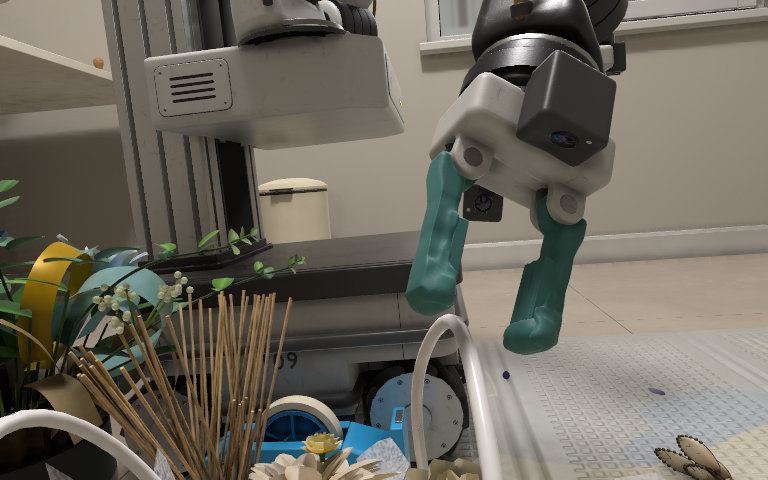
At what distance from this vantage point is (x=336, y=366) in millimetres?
641

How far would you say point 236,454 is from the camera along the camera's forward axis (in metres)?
0.458

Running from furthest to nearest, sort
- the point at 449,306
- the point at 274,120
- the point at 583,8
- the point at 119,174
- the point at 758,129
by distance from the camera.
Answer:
1. the point at 119,174
2. the point at 758,129
3. the point at 274,120
4. the point at 583,8
5. the point at 449,306

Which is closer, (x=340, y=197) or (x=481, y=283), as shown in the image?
(x=481, y=283)

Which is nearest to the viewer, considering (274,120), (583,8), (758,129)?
(583,8)

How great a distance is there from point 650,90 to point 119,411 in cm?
202.0

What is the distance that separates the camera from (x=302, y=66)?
58.8cm

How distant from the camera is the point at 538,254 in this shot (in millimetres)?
2013

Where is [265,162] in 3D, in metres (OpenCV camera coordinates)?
(-0.450, -0.294, 2.084)

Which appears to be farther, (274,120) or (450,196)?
(274,120)

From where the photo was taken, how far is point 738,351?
949 mm

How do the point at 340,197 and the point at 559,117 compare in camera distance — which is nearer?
the point at 559,117

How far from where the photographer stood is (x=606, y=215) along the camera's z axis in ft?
6.530

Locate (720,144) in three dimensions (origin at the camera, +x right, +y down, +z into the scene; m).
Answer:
(1.184, -0.336, 1.930)

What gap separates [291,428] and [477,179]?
1.322 ft

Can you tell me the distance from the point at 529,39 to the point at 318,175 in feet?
6.088

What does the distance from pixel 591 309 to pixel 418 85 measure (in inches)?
41.66

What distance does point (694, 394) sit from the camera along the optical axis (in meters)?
0.787

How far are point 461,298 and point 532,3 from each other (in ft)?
1.755

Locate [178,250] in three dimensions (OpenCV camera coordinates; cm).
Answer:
(-27.3, 1.4, 72.7)

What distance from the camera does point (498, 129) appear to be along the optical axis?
23.0 cm

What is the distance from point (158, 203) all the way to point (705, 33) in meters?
1.952

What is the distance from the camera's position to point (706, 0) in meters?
1.943
